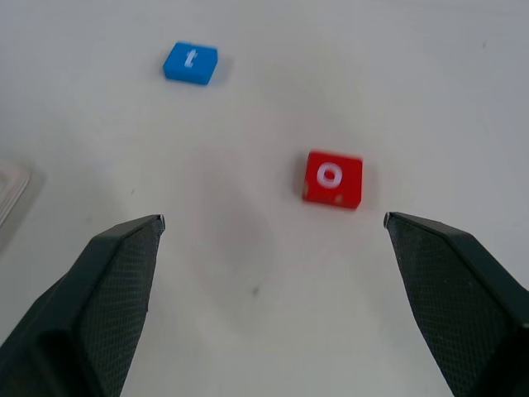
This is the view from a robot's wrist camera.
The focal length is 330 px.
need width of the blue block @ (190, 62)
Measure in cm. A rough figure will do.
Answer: Roughly 4cm.
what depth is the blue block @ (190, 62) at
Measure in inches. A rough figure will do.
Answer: 10in from the camera.
